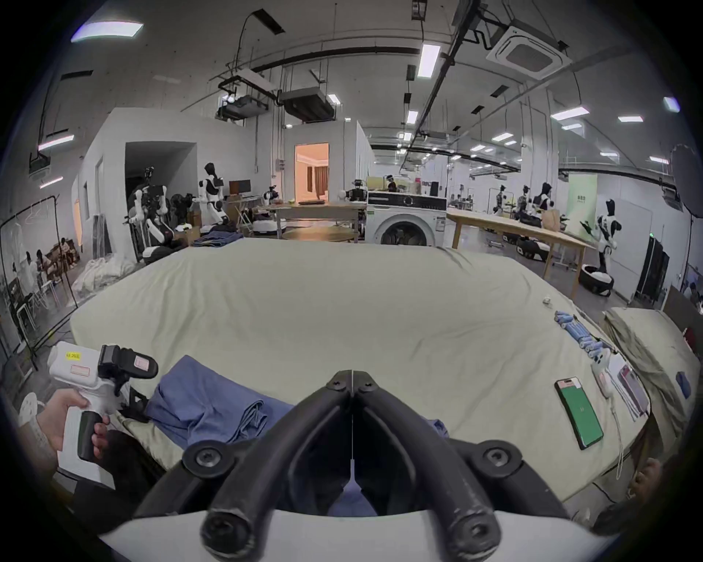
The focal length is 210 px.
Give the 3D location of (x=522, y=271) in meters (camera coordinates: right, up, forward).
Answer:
(0.839, 0.049, 0.799)

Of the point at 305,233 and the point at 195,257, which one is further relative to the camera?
the point at 305,233

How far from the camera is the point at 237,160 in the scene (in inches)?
183.51

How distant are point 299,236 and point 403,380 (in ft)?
5.81

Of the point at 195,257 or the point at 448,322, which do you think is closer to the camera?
the point at 448,322

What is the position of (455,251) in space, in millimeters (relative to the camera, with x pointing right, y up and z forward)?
(540, 153, 988)

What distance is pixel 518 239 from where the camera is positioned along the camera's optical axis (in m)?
3.38

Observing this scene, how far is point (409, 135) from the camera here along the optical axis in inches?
261.48

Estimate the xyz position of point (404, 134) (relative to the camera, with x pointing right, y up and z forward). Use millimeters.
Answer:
(2049, 5696, 6611)

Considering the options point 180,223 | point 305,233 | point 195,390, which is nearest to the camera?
point 195,390

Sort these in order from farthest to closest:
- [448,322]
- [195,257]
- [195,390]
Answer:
1. [195,257]
2. [448,322]
3. [195,390]

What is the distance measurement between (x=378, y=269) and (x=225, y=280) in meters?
0.55

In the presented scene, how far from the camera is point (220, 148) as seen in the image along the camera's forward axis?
13.119 ft

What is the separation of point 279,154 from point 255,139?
0.94 metres

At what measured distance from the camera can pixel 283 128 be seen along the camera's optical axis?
5186mm

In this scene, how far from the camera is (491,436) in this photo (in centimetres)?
19.5

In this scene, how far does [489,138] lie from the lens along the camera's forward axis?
557.9 centimetres

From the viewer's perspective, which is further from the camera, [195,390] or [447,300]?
[447,300]

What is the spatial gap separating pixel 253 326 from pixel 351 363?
23.7 centimetres

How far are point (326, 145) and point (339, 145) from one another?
446 mm

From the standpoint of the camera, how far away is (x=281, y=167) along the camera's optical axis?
567.4 centimetres

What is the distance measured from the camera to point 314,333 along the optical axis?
1.376 feet

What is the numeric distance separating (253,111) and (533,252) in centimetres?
766.8
